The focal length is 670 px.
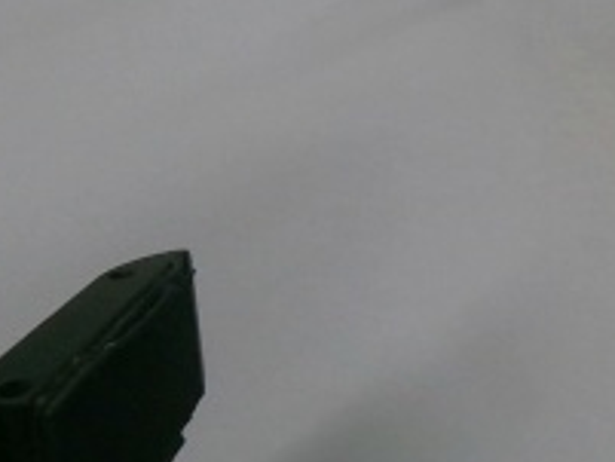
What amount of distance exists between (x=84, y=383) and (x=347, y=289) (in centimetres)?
10.3

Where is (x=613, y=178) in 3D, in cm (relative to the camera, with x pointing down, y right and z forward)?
(-1.6, 9.2, 18.8)

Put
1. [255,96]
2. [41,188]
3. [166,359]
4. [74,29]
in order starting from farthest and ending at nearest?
[74,29], [255,96], [41,188], [166,359]

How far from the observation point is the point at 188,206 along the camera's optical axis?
18.6 centimetres

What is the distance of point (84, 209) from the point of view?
18.6cm

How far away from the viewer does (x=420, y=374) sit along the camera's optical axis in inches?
5.99

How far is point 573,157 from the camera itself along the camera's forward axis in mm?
194

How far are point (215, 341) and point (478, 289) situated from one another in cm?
6.6

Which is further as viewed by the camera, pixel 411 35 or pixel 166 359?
pixel 411 35

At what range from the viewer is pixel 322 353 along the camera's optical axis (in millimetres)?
157

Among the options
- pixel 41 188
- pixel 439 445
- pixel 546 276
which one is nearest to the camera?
pixel 439 445

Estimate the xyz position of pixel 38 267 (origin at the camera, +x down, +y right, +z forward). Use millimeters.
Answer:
(9, -65, 175)

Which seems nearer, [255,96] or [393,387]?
[393,387]

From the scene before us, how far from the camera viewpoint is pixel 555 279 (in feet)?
0.546

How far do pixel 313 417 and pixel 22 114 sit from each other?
12.9 centimetres

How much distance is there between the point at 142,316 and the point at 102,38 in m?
0.175

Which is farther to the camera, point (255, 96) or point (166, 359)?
point (255, 96)

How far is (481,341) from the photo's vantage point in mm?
157

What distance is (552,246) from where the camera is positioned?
0.174 m

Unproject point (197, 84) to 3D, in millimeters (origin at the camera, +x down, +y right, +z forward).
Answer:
(-46, -34, 217)

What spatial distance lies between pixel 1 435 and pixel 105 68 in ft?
0.576

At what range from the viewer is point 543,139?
0.199 metres

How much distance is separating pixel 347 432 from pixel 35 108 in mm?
137
